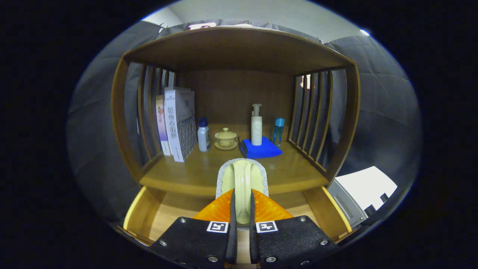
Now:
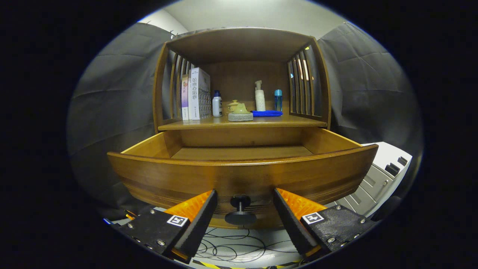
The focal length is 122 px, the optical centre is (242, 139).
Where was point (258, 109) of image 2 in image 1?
[253, 141]
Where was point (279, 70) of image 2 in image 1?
[284, 84]
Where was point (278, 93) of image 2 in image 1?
[279, 123]
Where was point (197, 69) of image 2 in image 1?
[173, 93]
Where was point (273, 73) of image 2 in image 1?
[276, 89]
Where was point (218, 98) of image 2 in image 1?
[204, 130]
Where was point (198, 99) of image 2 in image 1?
[179, 136]
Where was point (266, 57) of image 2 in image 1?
[271, 68]
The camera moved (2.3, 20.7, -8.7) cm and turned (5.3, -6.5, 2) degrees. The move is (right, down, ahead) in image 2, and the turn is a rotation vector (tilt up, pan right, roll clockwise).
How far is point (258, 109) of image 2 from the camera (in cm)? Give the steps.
Match in image 1: (253, 141)
Lens distortion: too large to triangulate
Depth ≈ 54.9 cm
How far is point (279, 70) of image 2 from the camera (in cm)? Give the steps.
Match in image 1: (284, 84)
Lens distortion: too large to triangulate
Depth ≈ 55.7 cm
